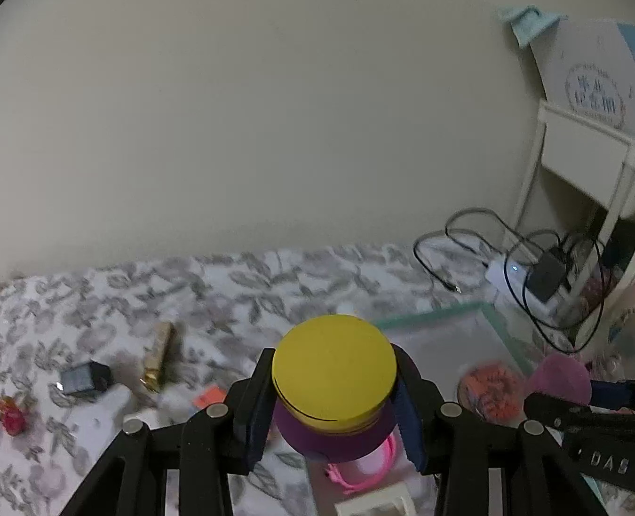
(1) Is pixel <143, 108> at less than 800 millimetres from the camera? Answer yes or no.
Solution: yes
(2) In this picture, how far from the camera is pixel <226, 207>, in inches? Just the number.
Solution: 16.2
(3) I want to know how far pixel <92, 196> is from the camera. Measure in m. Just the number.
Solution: 0.359
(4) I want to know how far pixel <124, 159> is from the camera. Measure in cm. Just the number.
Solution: 34.3
